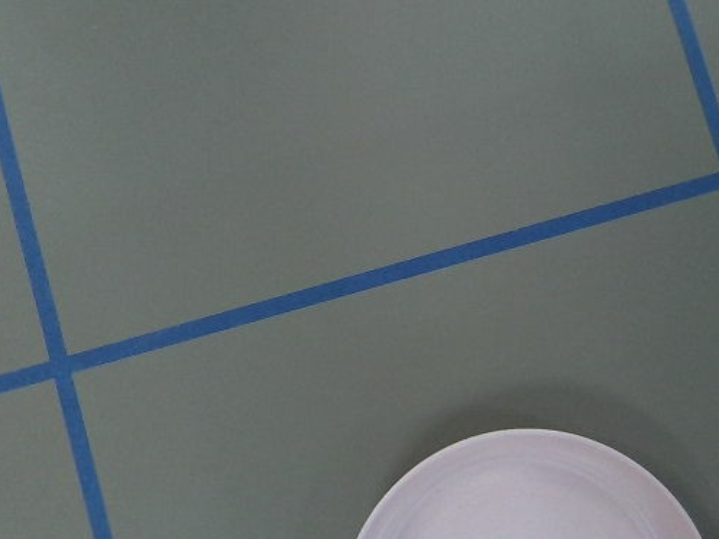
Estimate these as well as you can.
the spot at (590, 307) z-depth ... 38.0 centimetres
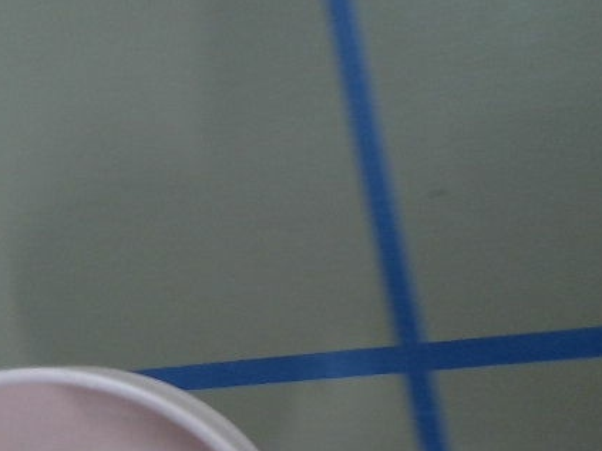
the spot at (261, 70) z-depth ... 25.5 centimetres
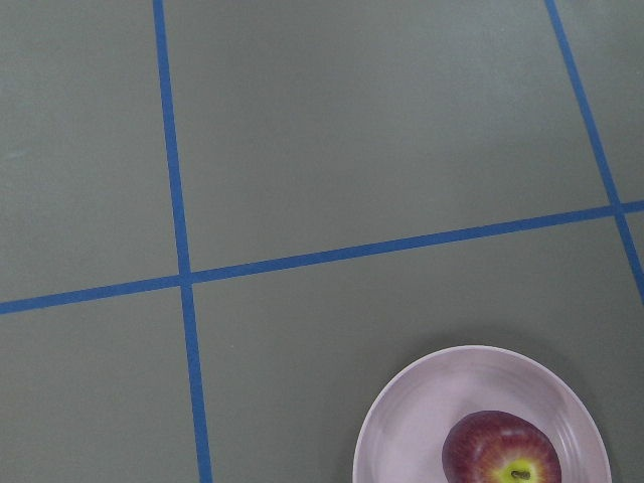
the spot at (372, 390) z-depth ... 40.0 centimetres
